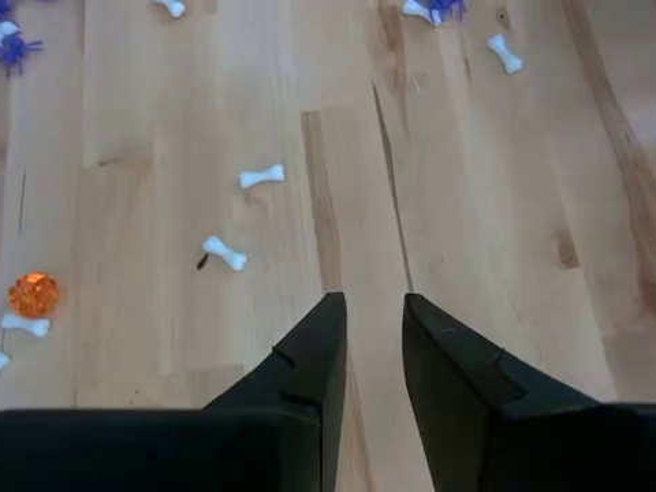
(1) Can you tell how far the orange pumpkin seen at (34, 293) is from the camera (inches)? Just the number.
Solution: 9.3
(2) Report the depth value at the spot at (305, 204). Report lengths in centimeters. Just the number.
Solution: 24.2
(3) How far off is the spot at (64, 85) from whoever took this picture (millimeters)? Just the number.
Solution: 274
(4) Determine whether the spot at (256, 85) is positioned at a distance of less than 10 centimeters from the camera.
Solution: nope
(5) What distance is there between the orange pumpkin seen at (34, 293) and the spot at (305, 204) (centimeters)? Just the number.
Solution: 14.9
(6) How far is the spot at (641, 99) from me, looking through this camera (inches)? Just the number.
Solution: 9.4
